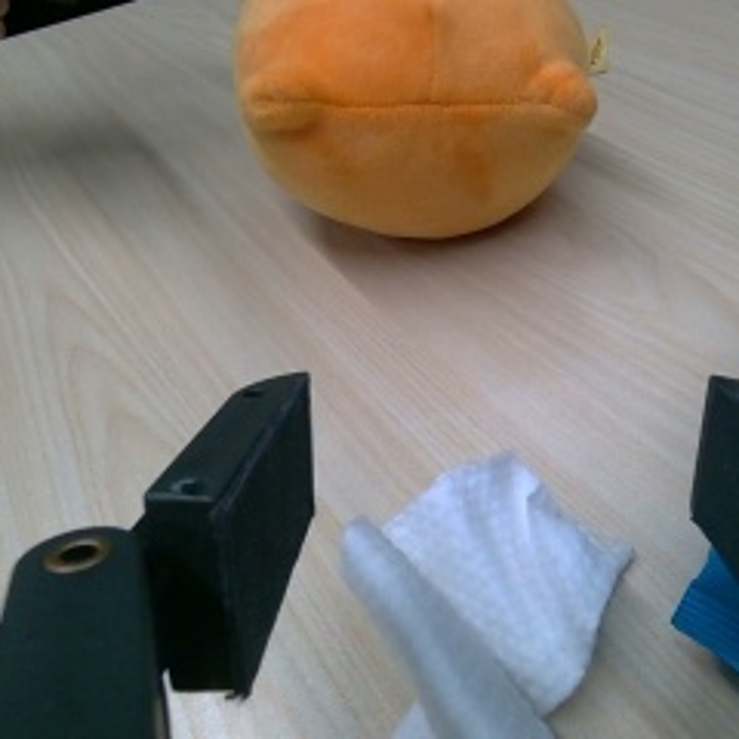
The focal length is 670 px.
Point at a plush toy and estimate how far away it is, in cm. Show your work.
Pixel: (420, 100)
Edges: (244, 118), (589, 118)
Size in pixels = 589 - 244 = 345 px
Actual size: about 11.1 cm
Distance = focal length * actual size / size in pixels = 670 * 11.1 / 345 = 21.6 cm
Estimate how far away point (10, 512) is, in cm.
19.2
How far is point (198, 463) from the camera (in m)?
0.074
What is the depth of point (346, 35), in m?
0.197
